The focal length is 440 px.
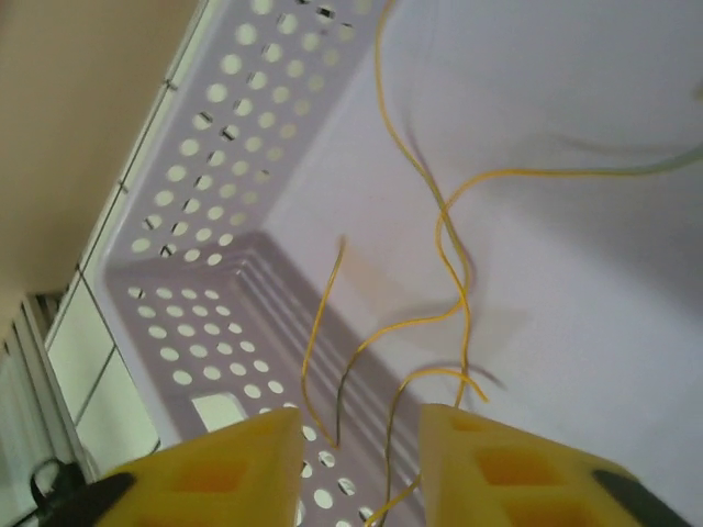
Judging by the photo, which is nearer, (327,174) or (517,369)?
(517,369)

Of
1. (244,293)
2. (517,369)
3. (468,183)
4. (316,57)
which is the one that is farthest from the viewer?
(244,293)

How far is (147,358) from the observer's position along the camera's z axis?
19.2 centimetres

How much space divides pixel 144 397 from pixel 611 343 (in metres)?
0.187

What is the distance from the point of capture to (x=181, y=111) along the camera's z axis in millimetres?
196

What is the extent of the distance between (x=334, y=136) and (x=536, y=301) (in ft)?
0.467

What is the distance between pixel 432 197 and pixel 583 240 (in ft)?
0.227

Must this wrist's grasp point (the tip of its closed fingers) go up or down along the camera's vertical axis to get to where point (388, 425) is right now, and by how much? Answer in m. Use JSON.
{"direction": "down", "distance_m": 0.040}

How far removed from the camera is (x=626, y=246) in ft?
0.520

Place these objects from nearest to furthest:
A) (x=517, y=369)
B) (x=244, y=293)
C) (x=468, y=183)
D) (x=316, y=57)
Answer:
1. (x=517, y=369)
2. (x=468, y=183)
3. (x=316, y=57)
4. (x=244, y=293)

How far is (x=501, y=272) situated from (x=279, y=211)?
0.461 feet

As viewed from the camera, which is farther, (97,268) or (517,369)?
(97,268)

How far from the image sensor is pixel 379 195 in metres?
0.225

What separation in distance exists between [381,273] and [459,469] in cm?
15.7

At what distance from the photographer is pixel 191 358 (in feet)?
0.679

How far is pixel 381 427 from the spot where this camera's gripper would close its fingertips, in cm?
12.4

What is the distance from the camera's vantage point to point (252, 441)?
74 mm

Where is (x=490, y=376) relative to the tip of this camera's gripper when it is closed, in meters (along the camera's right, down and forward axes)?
(0.056, 0.011, 0.089)

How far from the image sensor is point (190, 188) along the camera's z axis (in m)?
0.223

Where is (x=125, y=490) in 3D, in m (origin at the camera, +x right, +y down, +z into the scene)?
(-0.032, 0.031, 0.060)

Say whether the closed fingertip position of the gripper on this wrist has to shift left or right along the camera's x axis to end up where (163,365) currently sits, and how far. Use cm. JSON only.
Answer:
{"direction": "left", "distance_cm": 8.6}

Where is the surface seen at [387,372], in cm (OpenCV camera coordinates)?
(1.7, 5.1, 21.0)

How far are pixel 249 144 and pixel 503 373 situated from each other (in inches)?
6.61

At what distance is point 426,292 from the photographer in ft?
0.667

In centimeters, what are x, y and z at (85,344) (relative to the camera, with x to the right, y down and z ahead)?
(-24.3, 6.9, 39.3)

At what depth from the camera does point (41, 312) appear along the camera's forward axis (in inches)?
18.80
